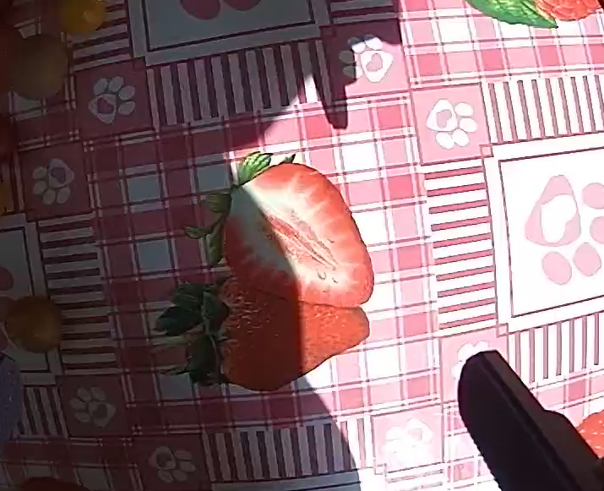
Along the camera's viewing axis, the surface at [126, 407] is 19.7 centimetres out.
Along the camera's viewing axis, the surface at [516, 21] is 18.4 centimetres out.
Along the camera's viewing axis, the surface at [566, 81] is 18.7 centimetres out.
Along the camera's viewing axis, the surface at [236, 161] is 18.8 centimetres out.
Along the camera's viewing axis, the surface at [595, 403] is 20.0 centimetres out.
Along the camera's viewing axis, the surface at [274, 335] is 19.4 centimetres out.
